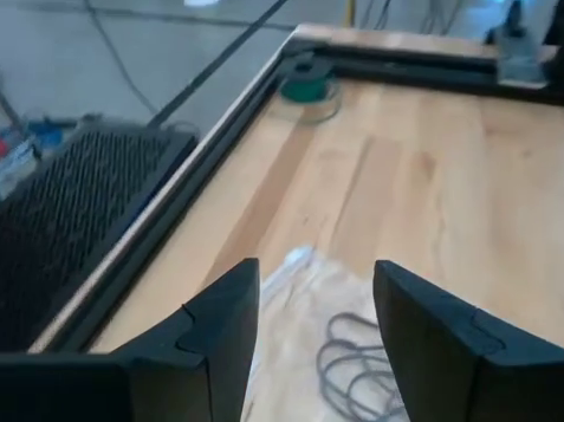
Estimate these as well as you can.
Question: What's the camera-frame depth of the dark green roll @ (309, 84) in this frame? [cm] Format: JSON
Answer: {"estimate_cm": 48.6}

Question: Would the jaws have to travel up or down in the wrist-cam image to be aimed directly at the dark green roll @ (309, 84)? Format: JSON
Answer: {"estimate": "up"}

